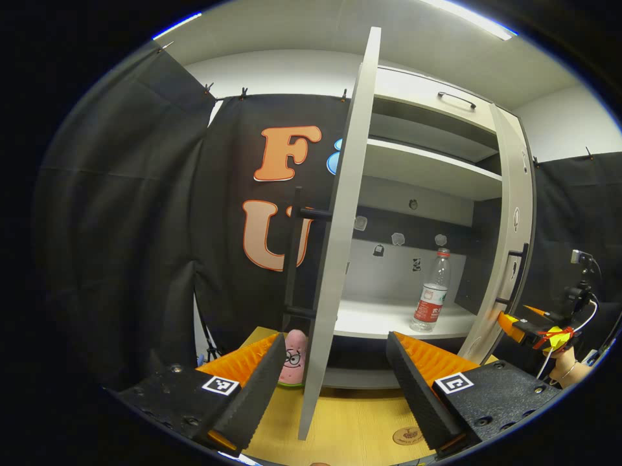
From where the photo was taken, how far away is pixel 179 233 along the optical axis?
0.790 m

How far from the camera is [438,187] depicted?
58.6 cm

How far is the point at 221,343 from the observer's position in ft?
3.069

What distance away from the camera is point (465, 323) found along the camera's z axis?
41.1cm

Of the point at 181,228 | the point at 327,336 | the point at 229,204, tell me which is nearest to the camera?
the point at 327,336

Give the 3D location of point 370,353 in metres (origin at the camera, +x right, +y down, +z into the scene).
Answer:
(0.177, 0.437, 0.538)

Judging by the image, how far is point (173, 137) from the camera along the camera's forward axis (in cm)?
67.0

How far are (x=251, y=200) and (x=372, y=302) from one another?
69.2cm

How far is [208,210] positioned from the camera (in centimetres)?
88.2

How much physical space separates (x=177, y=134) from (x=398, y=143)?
931 millimetres

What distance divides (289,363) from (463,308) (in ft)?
2.015

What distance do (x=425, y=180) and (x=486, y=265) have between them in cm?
37.3

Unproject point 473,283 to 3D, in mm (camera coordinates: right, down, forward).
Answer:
(548, 197, 529)

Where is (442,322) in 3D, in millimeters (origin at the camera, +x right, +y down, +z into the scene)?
(352, 283, 435)

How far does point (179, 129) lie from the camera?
2.257ft

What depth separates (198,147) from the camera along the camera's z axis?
2.774 feet

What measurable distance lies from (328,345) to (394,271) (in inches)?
23.00

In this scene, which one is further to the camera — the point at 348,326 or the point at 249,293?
the point at 249,293

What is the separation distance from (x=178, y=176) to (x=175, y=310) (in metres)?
0.671

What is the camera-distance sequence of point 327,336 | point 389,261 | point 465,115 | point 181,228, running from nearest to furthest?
point 327,336 → point 465,115 → point 389,261 → point 181,228

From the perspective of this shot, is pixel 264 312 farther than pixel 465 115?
Yes

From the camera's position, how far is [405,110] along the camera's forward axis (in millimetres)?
403
